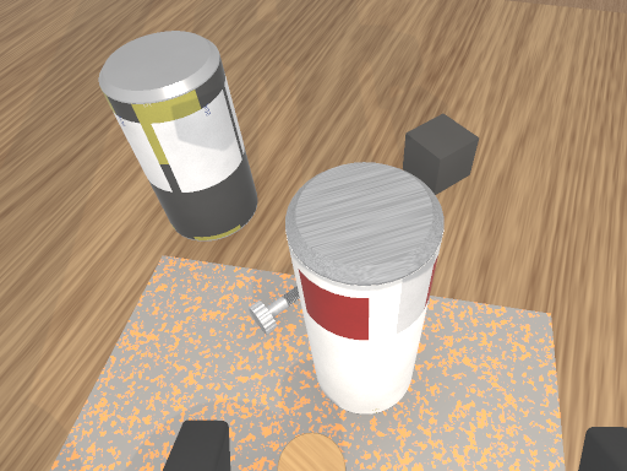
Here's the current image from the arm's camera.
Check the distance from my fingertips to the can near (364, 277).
5.2 centimetres.

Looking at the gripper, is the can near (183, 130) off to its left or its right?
Left.

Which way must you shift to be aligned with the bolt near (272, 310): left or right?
Left.

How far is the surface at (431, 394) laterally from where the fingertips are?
Right 4.2 centimetres.

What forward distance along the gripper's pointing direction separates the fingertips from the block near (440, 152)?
22.7 centimetres.

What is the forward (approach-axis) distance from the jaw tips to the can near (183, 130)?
16.7 centimetres.

